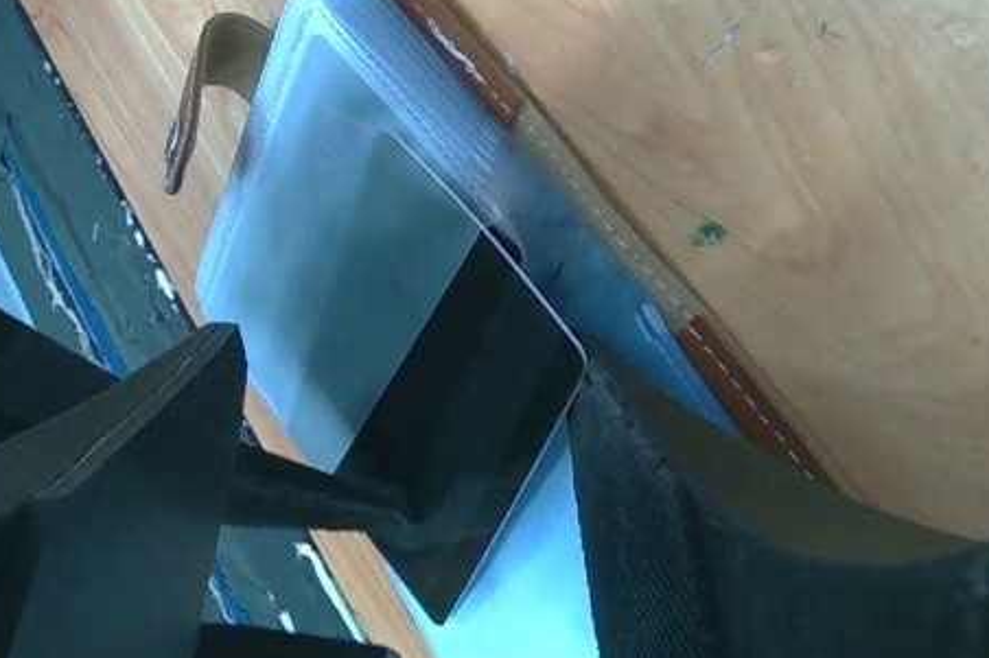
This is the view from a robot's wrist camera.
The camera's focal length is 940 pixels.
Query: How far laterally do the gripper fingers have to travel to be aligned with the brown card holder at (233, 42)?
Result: 0.040 m left
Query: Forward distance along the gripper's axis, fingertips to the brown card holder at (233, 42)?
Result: 0.086 m
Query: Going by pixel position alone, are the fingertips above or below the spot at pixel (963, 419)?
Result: above
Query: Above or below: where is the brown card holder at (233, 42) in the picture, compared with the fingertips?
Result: above
